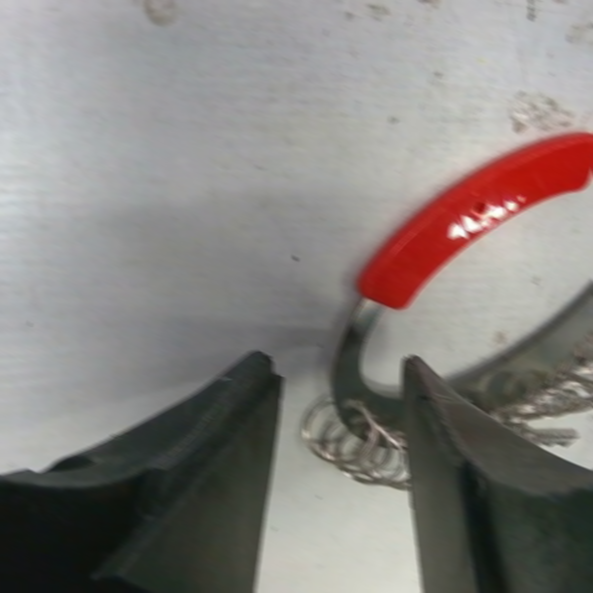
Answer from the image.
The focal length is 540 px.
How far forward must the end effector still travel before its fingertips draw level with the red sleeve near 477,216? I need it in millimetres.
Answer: approx. 35 mm
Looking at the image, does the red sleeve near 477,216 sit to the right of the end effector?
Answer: yes
